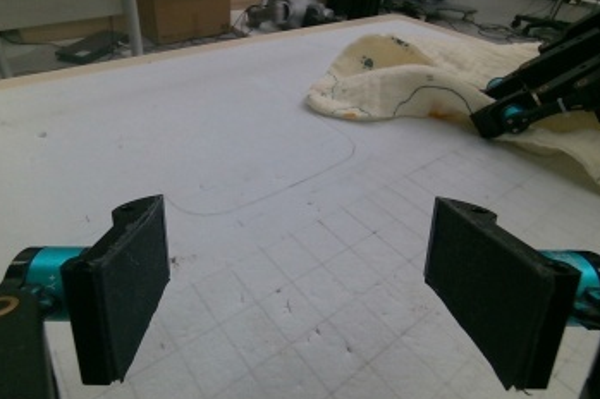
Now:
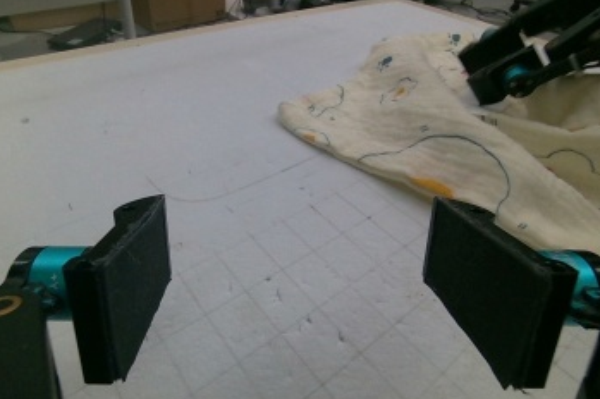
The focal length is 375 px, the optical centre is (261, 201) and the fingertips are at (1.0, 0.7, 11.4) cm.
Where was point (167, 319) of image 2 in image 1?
[182, 328]
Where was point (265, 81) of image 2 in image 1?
[273, 98]
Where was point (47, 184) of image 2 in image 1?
[65, 197]
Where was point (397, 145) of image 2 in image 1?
[402, 162]
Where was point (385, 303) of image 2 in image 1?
[391, 315]
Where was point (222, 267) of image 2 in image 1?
[234, 279]
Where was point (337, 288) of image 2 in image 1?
[344, 300]
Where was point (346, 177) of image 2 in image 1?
[352, 193]
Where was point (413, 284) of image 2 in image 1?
[417, 298]
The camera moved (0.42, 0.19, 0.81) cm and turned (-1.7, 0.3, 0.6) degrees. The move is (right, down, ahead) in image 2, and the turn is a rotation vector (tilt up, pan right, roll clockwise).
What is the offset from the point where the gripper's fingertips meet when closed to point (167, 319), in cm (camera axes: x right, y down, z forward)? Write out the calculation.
Same point in image 1: (182, 328)
Lens distortion: small
With the camera's turn undone = (182, 328) rotated by (1.7, -0.3, -0.6) degrees = (182, 317)
Disparity in x = 182 - 167 = 15 px
Pixels from centre = 182 - 261 = -79 px
Depth = (focal length * move right - pixels from centre * move ahead) / disparity = (375 * 0.42 - (-79) * 0.81) / 15 = (157.5 - (-63.99)) / 15 = 221.49 / 15 = 14.8 cm
Right of the camera = (x - centre x) * depth / focal length = (167 - 261) * 14.8 / 375 = -3.7 cm
Down from the camera = (y - centre y) * depth / focal length = (319 - 201) * 14.8 / 375 = 4.7 cm
From the fingertips = (right, down, depth) - fingertips = (-3.7, 4.7, 14.8) - (1.0, 0.7, 11.4) = (-4.7, 4.0, 3.4) cm
Is that point where the fingertips would close? no
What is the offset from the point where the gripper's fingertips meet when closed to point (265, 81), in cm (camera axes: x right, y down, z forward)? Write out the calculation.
Same point in image 1: (273, 98)
Lens distortion: small
With the camera's turn undone = (273, 98) rotated by (1.7, -0.3, -0.6) degrees = (270, 86)
Disparity in x = 270 - 265 = 5 px, too small to triangulate
Estimated depth ~ 31.4 cm
Right of the camera = (x - centre x) * depth / focal length = (265 - 261) * 31.4 / 375 = 0.3 cm
Down from the camera = (y - centre y) * depth / focal length = (81 - 201) * 31.4 / 375 = -10.0 cm
From the fingertips = (right, down, depth) - fingertips = (0.3, -10.0, 31.4) - (1.0, 0.7, 11.4) = (-0.7, -10.7, 20.0) cm
Is that point where the fingertips would close? no
